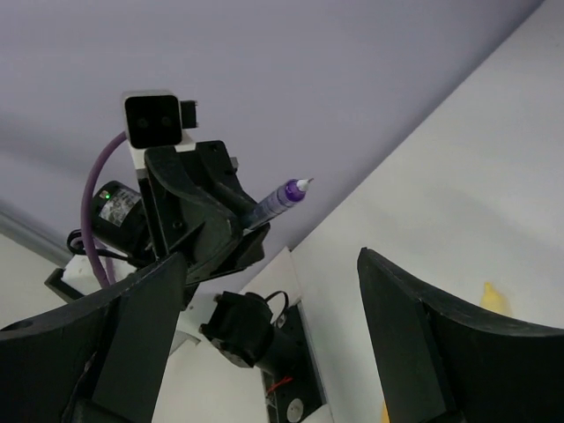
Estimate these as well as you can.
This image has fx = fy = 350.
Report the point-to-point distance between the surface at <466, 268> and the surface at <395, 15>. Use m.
0.466 metres
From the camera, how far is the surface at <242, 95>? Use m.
0.636 metres
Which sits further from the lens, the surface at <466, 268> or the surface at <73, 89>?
the surface at <73, 89>
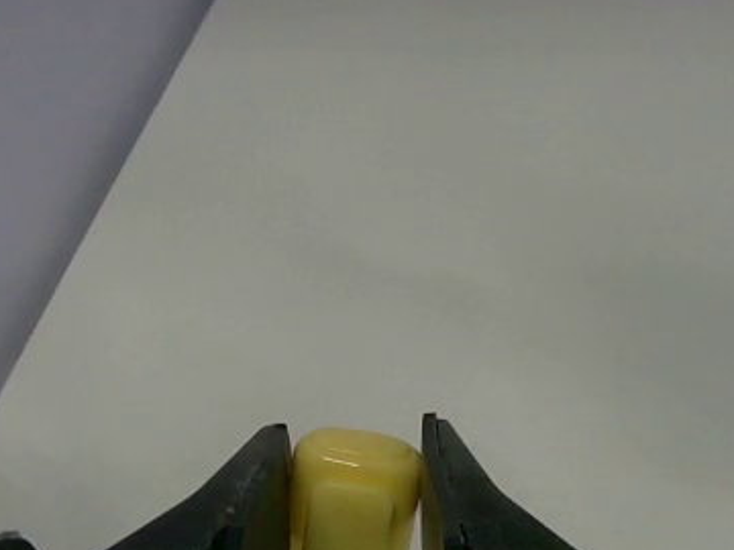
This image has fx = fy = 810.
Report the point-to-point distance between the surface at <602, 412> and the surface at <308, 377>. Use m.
0.181 metres
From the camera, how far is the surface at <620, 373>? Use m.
0.367 metres
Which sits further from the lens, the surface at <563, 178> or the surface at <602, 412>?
the surface at <563, 178>
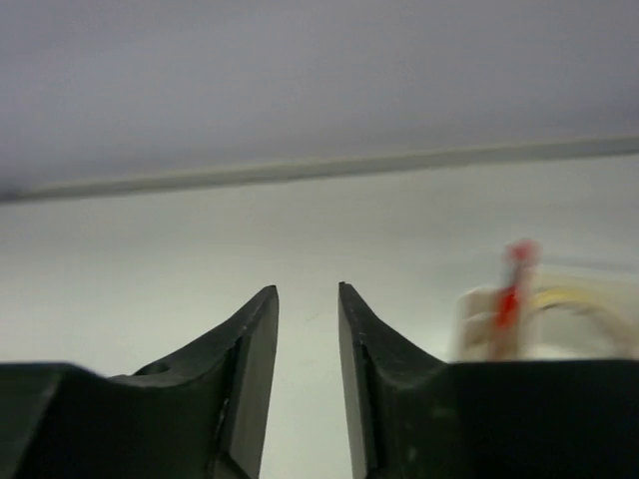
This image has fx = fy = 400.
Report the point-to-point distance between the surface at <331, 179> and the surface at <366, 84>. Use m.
0.125 metres
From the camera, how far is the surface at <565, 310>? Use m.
0.327 metres
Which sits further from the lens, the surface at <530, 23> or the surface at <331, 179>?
the surface at <331, 179>
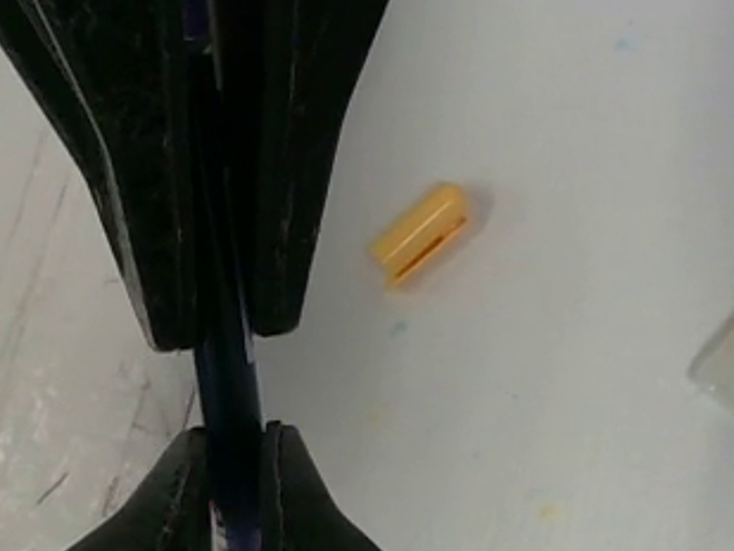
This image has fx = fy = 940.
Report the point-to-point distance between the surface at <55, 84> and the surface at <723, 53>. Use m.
0.281 metres
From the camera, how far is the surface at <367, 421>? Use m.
0.350 metres
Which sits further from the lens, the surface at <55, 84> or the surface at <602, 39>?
the surface at <602, 39>
